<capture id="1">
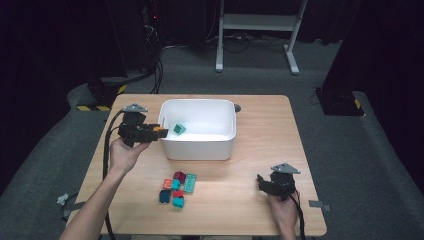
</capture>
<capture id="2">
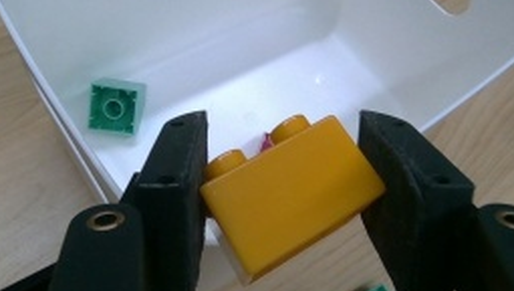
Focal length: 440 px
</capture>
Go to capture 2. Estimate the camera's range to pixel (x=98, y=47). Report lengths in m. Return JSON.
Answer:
{"value_m": 0.282}
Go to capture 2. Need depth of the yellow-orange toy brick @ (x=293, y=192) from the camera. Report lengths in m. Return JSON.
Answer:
{"value_m": 0.089}
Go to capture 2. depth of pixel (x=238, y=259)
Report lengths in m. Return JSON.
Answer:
{"value_m": 0.084}
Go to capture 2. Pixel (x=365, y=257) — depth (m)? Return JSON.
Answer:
{"value_m": 0.301}
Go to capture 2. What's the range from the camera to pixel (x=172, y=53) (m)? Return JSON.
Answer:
{"value_m": 0.329}
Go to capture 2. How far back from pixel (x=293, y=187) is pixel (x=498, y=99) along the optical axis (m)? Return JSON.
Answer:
{"value_m": 0.305}
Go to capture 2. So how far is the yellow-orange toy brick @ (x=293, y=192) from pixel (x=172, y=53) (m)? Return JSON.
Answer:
{"value_m": 0.263}
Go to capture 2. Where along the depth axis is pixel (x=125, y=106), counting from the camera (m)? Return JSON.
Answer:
{"value_m": 0.288}
